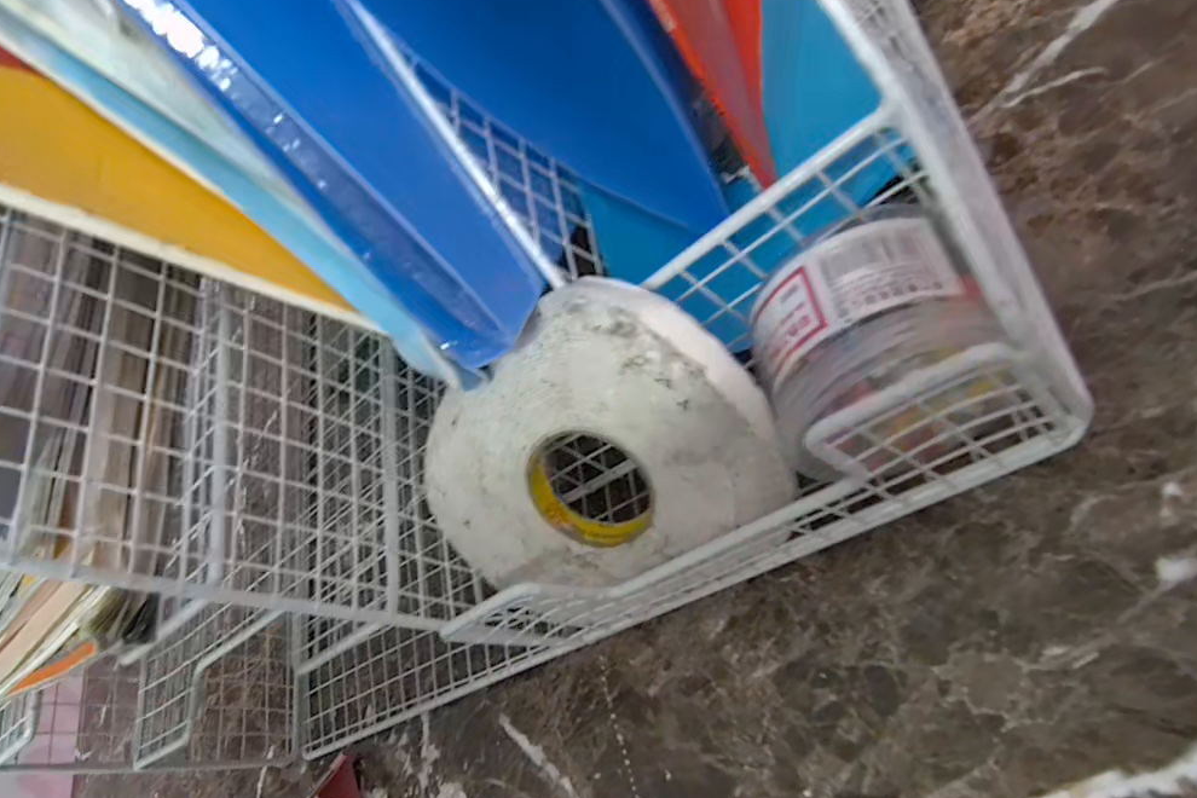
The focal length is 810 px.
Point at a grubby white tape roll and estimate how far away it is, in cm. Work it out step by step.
Pixel: (608, 412)
Edges: (534, 318), (651, 567)
Span in pixels = sqrt((651 - 534)^2 + (567 - 318)^2) = 275 px
Physical span ≈ 8.1 cm
Distance from the camera = focal length * physical span / span in pixels = 810 * 8.1 / 275 = 23.9 cm
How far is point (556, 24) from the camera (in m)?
0.217
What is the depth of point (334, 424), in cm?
26.9
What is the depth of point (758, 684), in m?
0.261
